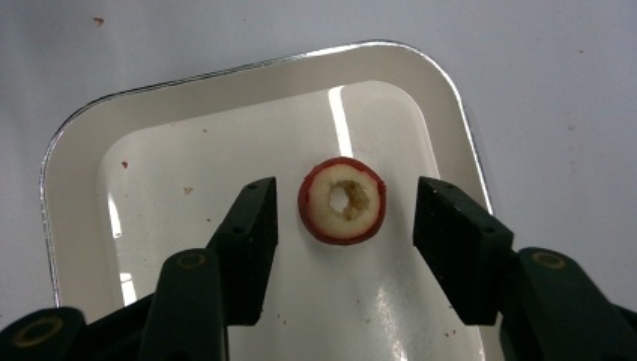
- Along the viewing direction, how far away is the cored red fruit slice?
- about 0.108 m
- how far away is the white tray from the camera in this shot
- about 0.130 m
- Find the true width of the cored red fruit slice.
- about 0.029 m
